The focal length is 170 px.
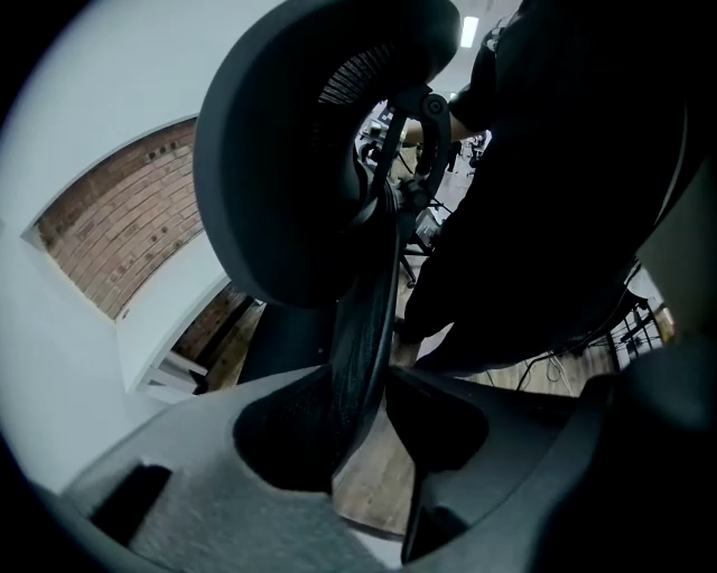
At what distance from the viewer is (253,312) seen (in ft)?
4.202

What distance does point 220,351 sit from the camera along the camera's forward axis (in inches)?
41.48

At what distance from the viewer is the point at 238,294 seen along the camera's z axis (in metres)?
1.233

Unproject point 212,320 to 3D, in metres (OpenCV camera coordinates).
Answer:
(-1.138, 0.281, 1.048)

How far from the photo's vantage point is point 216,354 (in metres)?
1.039

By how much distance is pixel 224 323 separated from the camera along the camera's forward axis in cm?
113.2

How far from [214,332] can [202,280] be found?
83.5 cm

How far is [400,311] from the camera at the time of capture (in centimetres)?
119.2

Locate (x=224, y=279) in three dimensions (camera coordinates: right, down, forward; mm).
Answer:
(-531, -21, 562)

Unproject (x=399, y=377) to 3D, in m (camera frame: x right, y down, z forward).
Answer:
(0.021, 0.050, 0.081)

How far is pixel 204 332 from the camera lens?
989 millimetres

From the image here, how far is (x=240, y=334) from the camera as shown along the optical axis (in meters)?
1.159

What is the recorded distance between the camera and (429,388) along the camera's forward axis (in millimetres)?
62
